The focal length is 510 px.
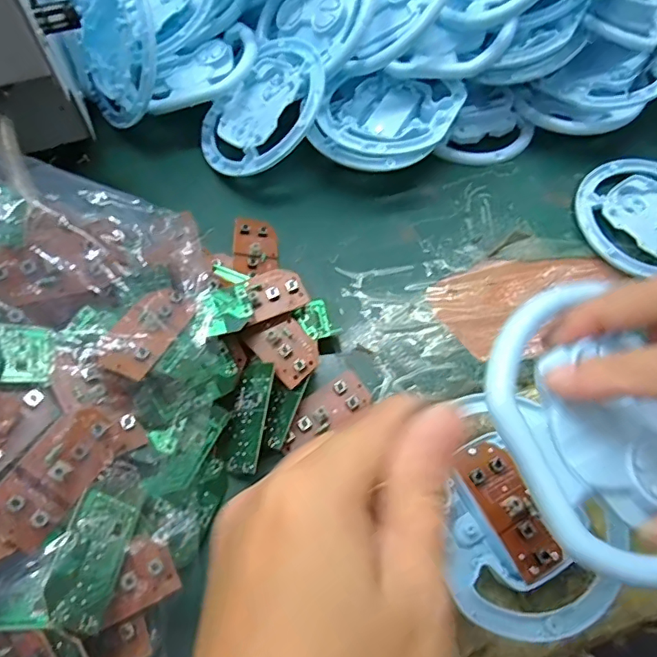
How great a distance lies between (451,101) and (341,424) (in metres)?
0.241

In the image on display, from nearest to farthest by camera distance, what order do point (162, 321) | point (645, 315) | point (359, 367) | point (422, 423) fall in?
point (422, 423) < point (645, 315) < point (162, 321) < point (359, 367)

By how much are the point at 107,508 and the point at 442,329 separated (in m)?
0.213

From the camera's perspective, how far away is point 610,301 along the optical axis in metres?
0.178

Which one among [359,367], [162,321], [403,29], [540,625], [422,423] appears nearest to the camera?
[422,423]

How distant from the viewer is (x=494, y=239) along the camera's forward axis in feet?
1.176

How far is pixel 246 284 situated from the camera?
29.9 centimetres

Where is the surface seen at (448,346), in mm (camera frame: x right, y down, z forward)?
(75, 11, 321)

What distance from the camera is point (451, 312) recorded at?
13.10 inches

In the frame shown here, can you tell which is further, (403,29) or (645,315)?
(403,29)

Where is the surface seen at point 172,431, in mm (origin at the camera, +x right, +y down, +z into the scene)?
(-79, 52, 260)

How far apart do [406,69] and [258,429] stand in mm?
269

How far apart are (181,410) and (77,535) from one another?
7.2 cm

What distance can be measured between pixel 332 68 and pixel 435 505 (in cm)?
31.1

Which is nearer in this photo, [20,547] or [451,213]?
[20,547]

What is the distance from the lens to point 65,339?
25.5 centimetres

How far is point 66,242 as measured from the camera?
9.87 inches

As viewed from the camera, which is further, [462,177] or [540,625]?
[462,177]

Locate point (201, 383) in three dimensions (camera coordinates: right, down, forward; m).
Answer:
(-0.069, 0.029, 0.274)

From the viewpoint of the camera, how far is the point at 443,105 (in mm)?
362

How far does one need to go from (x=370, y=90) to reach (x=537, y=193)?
0.485ft

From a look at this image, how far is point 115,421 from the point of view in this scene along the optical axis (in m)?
0.242

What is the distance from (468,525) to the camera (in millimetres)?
242
